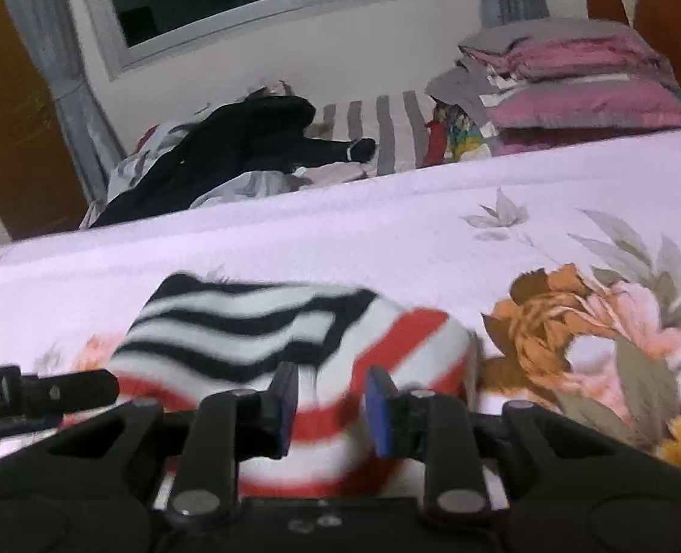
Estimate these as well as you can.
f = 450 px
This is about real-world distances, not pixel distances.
A straight line from pixel [632, 386] to pixel [485, 96] would be seven hundred seventy-one millimetres long.
Depth-wise, of pixel [485, 96] and pixel [367, 49], the nearer is pixel [485, 96].
Measured from the camera, pixel [632, 386] is two hundred one millimetres away.
As the crow flies, pixel [287, 44] to pixel [367, 49] is three hundred fourteen millimetres.
The range from the camera to pixel [616, 538] is forty-four millimetres.
Between pixel [287, 44] and pixel [143, 227], the one closer to the camera is pixel [143, 227].
